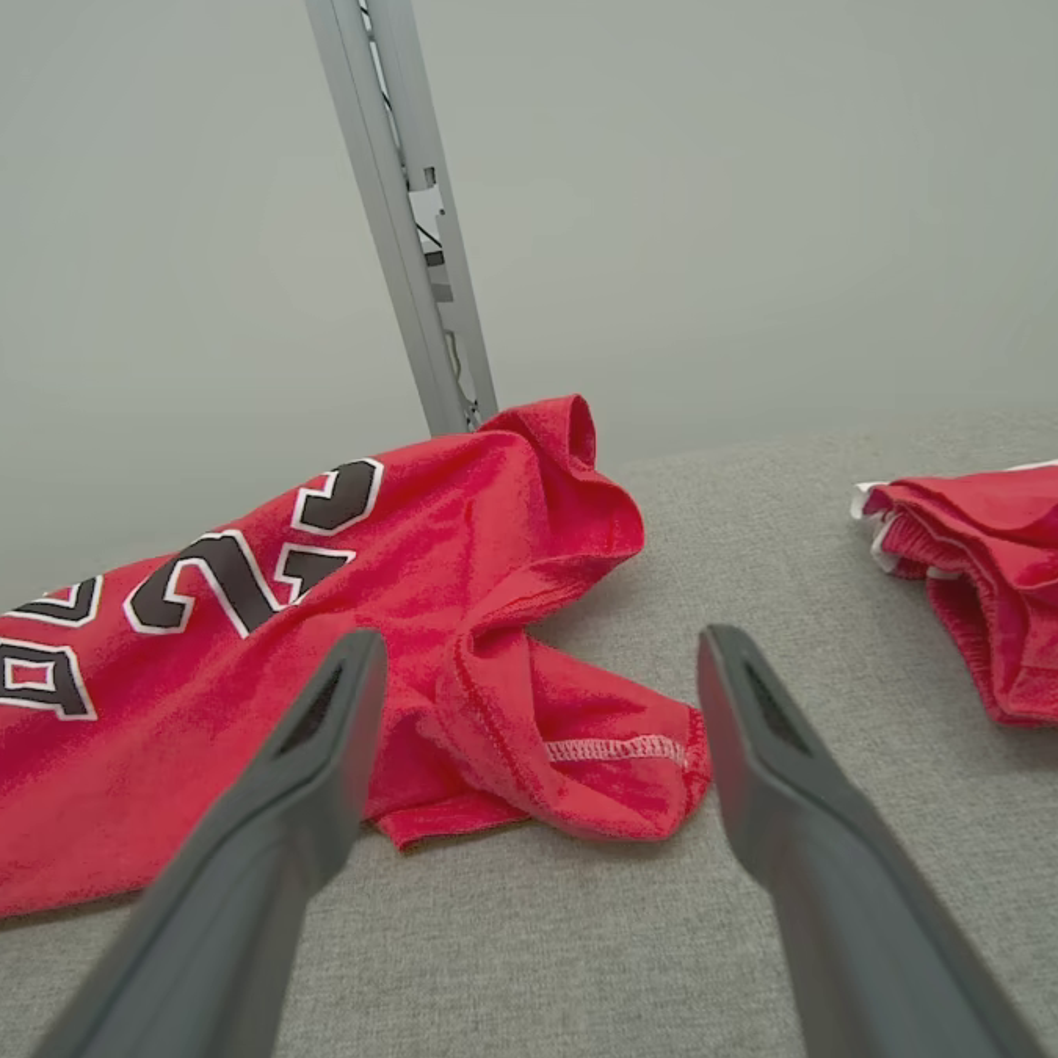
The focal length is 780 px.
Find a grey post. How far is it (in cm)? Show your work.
Pixel: (406, 192)
Edge pixels: (361, 198), (448, 179)
Span in pixels = sqrt((448 - 361)^2 + (198 - 179)^2) = 89 px
Actual span: about 7.1 cm
Depth = focal length * actual span / span in pixels = 780 * 7.1 / 89 = 62.2 cm
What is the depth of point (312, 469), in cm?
74.0
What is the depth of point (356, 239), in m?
0.629
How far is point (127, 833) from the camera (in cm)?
22.9
